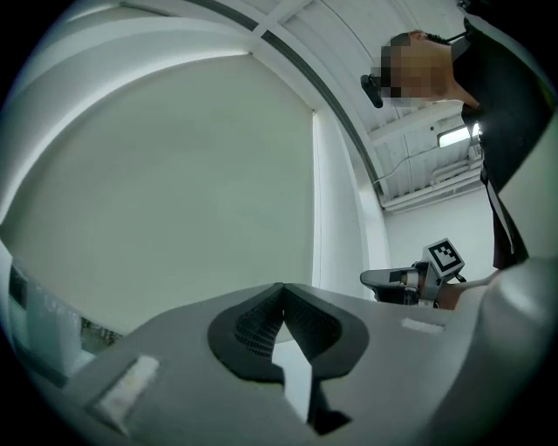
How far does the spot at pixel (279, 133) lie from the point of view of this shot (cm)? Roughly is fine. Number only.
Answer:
48
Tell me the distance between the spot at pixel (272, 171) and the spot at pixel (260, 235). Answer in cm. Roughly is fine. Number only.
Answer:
21
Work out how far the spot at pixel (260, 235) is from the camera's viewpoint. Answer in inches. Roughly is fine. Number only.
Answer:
12
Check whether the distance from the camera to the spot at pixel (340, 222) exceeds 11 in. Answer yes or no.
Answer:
yes
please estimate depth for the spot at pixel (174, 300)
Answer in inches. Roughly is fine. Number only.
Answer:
6
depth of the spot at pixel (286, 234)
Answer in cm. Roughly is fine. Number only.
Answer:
36
